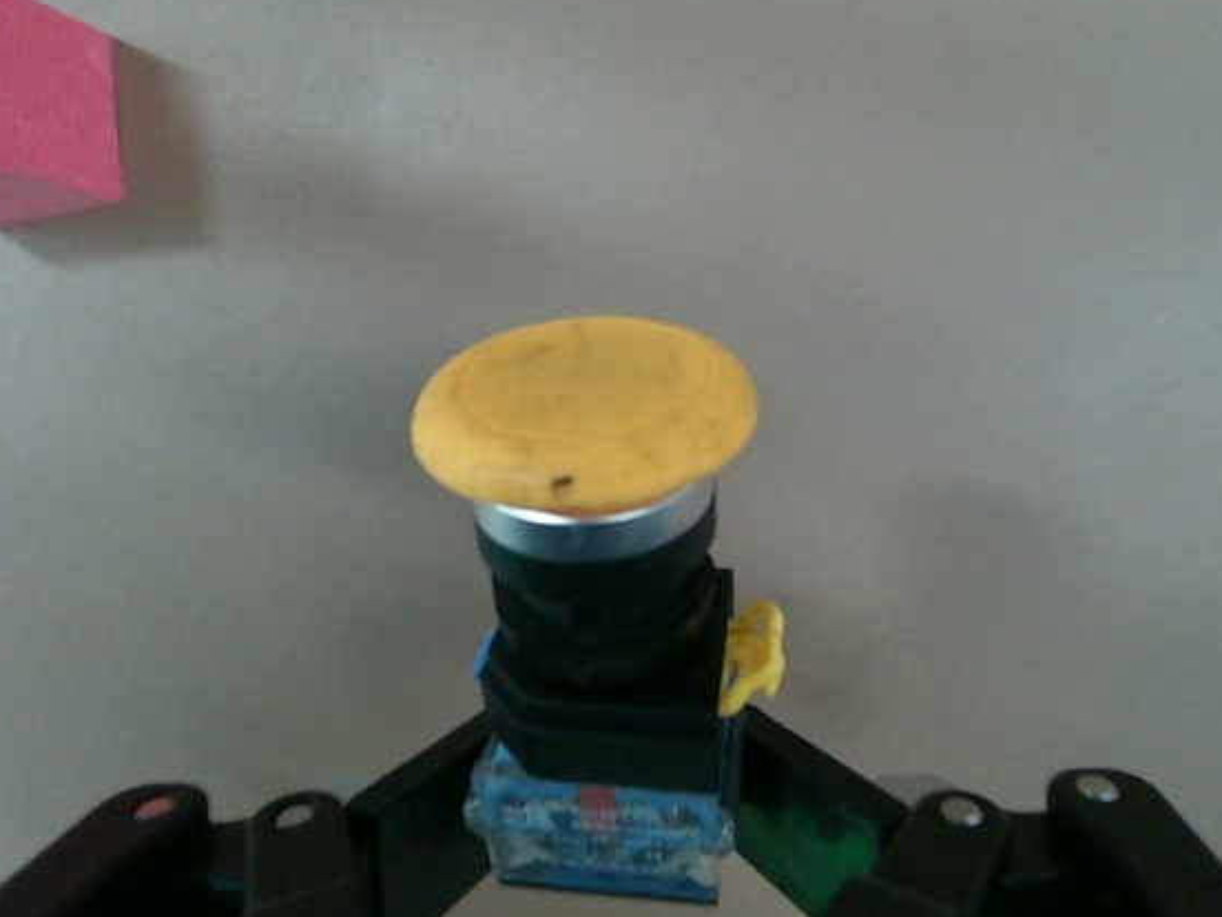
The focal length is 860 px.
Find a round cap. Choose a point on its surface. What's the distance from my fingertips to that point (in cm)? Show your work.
Where the fingertips would meet: at (634, 709), depth ≈ 16.4 cm
Round cap: at (581, 415), depth ≈ 9.2 cm
Forward = object depth - fingertip depth = 9.2 - 16.4 = -7.2 cm
Right of the fingertips ≈ -0.1 cm
Down from the fingertips ≈ -5.8 cm
Distance = √(forward² + right² + down²) = √((-7.2)² + (-0.1)² + (-5.8)²) = 9.2 cm
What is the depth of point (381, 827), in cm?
10.9
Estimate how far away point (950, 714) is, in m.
0.23
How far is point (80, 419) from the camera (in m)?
0.30
